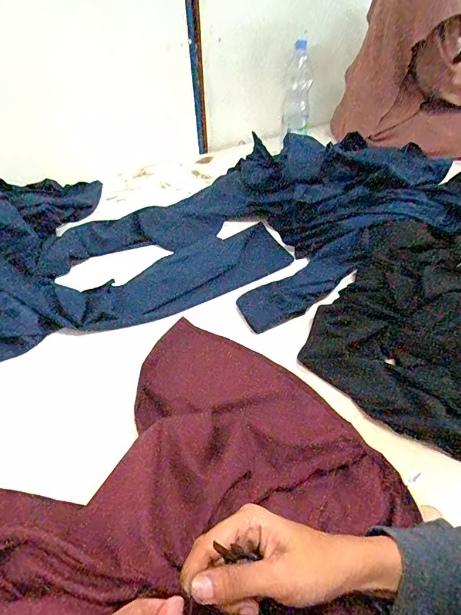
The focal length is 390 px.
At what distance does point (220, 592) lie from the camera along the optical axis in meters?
0.254

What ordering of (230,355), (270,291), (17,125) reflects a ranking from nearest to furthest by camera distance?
1. (230,355)
2. (270,291)
3. (17,125)

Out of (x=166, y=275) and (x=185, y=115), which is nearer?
(x=166, y=275)

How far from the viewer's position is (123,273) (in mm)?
813

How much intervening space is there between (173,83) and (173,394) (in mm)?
1106

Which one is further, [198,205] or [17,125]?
[17,125]

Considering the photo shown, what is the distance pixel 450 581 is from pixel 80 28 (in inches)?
61.34

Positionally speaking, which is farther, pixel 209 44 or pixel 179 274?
pixel 209 44

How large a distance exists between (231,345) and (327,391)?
16.0cm

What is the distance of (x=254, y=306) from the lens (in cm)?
66.7

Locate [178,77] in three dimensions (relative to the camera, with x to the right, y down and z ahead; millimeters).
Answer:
(-163, -714, 1216)

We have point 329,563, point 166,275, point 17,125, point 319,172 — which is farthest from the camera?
point 17,125

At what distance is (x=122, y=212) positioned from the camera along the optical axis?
1037mm

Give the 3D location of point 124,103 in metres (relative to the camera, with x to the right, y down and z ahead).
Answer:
(-0.374, -0.720, 1.382)

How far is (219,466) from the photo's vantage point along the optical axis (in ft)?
1.400

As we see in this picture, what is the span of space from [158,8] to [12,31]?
510 mm

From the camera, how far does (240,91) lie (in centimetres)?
119.6

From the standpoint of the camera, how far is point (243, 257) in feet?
2.601

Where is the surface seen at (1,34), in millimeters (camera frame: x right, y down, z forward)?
(-724, -863, 1236)

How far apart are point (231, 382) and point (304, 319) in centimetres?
18.1

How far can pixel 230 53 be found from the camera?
1.128 m

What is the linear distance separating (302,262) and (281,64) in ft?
2.034

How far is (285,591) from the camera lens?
0.263 metres
